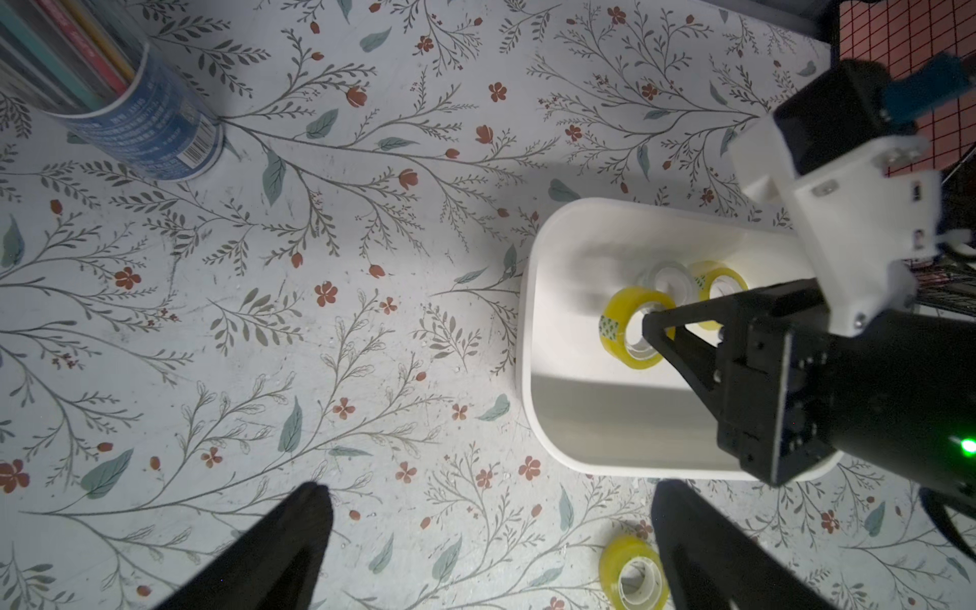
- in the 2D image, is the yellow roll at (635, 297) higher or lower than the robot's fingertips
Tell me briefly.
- In the 2D image, the yellow roll at (635, 297) appears higher than the robot's fingertips.
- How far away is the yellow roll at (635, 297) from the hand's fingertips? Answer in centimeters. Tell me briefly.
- The Euclidean distance from the gripper fingertips to the yellow roll at (635, 297) is 17.2 centimeters.
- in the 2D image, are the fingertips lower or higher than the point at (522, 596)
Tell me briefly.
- In the 2D image, the fingertips appear higher than the point at (522, 596).
